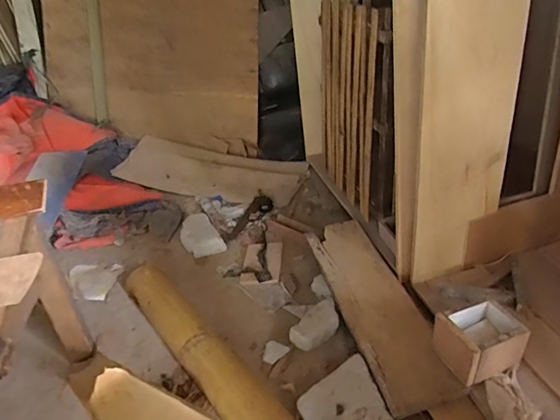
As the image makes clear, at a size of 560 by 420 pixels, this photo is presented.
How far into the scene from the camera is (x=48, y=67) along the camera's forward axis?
7.549ft

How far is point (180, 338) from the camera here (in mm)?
1228

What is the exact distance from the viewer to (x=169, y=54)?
2.115 m

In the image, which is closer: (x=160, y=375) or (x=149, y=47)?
(x=160, y=375)

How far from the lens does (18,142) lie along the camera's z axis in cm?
212.7

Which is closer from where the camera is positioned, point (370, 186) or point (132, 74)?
point (370, 186)

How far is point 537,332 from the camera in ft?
3.329

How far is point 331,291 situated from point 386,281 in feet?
0.516

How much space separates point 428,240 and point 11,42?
2.197 meters

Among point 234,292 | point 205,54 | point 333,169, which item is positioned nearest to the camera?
point 234,292

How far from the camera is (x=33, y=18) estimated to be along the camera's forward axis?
87.73 inches

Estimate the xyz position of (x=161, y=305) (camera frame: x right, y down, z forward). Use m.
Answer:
(-0.347, 0.281, 1.326)

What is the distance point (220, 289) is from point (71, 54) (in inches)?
64.55

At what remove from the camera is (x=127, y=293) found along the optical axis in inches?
57.63

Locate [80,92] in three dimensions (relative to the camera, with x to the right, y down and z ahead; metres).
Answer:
(-0.994, -0.590, 2.228)

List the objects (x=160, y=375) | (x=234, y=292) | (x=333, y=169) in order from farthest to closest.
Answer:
(x=333, y=169)
(x=234, y=292)
(x=160, y=375)

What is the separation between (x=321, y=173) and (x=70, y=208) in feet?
3.517

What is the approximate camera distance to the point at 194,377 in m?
1.136

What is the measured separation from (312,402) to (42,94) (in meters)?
2.075

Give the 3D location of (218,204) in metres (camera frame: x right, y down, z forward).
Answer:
(-0.253, -0.023, 1.849)

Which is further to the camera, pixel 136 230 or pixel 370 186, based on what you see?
pixel 136 230

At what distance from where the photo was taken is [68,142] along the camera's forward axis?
220.9 centimetres

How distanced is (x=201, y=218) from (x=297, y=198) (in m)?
0.399
